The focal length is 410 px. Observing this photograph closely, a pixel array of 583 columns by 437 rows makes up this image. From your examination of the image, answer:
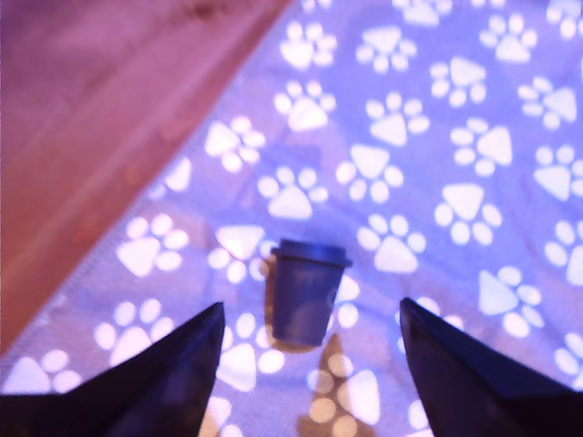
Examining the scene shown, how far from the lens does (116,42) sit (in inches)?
9.60

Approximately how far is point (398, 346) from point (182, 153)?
142 mm

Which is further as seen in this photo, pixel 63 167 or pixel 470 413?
pixel 63 167

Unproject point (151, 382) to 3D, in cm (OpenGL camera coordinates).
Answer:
(-2.8, -3.2, -8.2)

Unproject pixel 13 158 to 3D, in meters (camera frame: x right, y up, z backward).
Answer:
(-0.149, 0.034, -0.219)

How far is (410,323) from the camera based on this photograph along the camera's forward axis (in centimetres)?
11.5

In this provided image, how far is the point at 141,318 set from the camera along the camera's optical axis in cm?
18.6

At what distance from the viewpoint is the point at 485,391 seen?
7.7cm

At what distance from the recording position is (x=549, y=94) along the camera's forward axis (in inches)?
8.80

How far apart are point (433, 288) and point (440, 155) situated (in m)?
0.070

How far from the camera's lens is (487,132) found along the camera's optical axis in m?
0.216

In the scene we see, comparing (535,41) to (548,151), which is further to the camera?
(535,41)

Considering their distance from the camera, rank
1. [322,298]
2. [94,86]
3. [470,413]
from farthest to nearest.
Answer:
[94,86] > [322,298] > [470,413]

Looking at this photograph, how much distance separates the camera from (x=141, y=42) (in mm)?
243

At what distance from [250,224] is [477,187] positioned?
0.115 meters

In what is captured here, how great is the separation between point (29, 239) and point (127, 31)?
134 millimetres

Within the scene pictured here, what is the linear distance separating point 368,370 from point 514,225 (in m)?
0.099

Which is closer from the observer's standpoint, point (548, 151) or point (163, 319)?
point (163, 319)

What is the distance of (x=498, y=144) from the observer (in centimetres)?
21.4

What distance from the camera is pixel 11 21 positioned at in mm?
251

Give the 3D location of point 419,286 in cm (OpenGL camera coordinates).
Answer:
(5.7, -3.0, -18.9)

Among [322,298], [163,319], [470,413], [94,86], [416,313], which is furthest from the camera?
[94,86]

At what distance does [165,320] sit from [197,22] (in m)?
0.176
